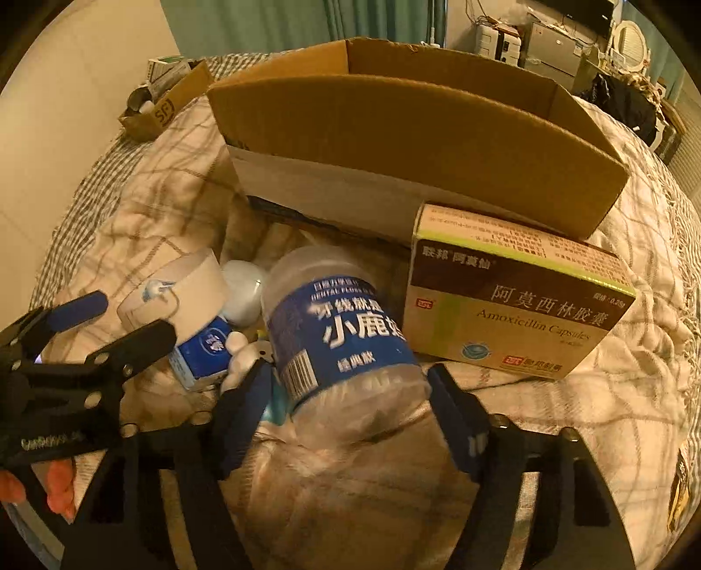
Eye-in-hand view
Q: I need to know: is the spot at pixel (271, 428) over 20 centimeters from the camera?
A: no
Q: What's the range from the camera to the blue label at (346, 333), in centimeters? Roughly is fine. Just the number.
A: 10
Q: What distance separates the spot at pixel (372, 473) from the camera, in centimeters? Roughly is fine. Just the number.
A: 9
